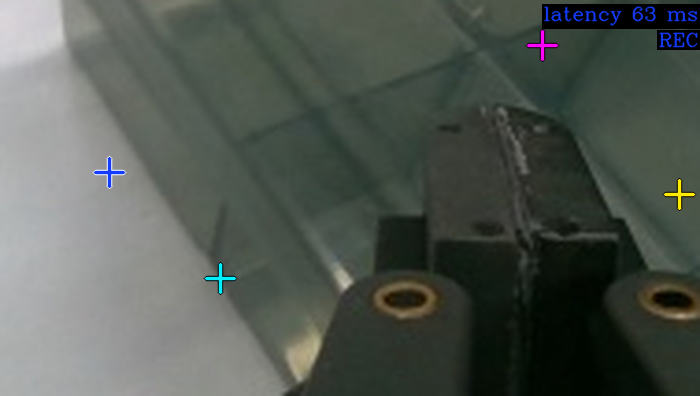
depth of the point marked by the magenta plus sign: 0.163 m.
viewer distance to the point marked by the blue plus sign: 0.160 m.
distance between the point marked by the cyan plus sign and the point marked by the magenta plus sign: 0.079 m.
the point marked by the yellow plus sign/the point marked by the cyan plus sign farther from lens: The point marked by the yellow plus sign.
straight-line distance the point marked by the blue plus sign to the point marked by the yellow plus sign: 0.122 m.
